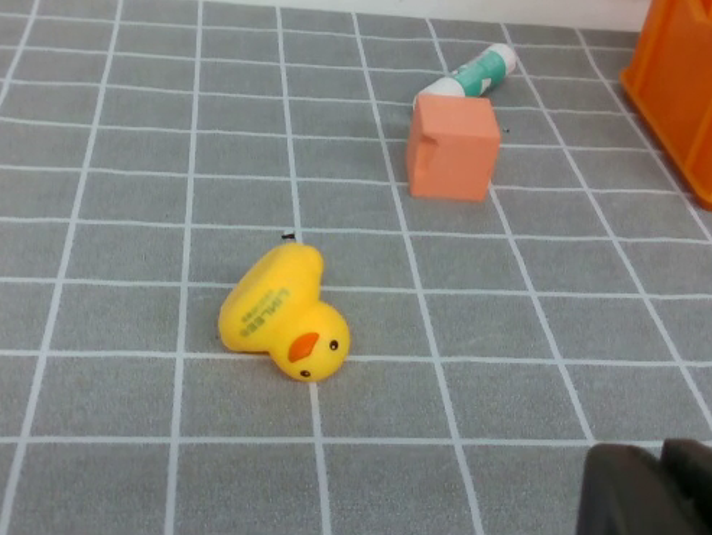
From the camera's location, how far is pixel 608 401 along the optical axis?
0.333 metres

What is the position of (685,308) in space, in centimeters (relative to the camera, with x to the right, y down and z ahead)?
(13.9, 1.8, 38.1)

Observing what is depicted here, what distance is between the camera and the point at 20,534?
0.260m

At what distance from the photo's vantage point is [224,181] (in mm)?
416

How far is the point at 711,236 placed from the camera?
0.425 m

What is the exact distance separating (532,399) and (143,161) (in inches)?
8.55

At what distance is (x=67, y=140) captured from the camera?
16.81 inches

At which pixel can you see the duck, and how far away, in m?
(283,317), 0.302 m

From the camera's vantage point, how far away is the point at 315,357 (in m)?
0.307

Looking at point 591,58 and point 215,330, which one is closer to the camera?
point 215,330

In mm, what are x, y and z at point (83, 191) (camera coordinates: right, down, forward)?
(-125, -35, 397)

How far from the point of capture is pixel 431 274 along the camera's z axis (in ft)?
1.246

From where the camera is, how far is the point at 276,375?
12.70 inches

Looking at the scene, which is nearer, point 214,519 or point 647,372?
point 214,519

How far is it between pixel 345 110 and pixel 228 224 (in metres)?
0.124

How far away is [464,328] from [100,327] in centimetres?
14.4

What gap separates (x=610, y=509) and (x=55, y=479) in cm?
22.1

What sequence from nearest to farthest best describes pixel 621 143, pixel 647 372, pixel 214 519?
pixel 214 519 → pixel 647 372 → pixel 621 143
